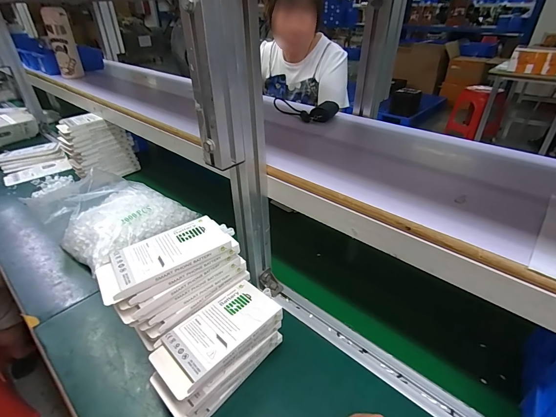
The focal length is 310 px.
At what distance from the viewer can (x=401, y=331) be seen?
1.939 ft

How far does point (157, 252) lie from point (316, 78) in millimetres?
949

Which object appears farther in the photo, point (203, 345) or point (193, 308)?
point (193, 308)

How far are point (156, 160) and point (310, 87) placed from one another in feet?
1.999

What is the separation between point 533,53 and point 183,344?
8.354 ft

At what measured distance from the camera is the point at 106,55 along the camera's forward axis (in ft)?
4.136

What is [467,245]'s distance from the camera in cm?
31.4

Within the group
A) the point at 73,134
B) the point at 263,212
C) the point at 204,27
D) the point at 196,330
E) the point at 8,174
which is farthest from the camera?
the point at 8,174

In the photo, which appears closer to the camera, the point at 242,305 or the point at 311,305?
the point at 242,305

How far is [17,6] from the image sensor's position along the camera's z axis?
166.8cm

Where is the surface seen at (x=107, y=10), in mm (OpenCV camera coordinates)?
(-665, -774, 1223)

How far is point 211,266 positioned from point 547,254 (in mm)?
359

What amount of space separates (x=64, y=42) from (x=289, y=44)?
0.684m

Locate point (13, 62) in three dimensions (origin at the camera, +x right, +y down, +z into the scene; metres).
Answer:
(-0.896, -0.494, 1.061)

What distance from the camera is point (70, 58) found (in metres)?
0.934

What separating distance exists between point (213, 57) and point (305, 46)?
0.854 metres

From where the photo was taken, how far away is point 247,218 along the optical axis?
488 millimetres

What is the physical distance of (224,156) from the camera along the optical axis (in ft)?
1.303

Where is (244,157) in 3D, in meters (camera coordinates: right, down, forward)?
(-0.046, -0.068, 0.423)

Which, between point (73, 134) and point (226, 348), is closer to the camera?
point (226, 348)

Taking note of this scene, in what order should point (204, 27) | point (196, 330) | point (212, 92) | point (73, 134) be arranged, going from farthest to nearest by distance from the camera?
1. point (73, 134)
2. point (196, 330)
3. point (212, 92)
4. point (204, 27)

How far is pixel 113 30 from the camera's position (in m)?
1.261

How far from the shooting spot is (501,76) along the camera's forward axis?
2092mm
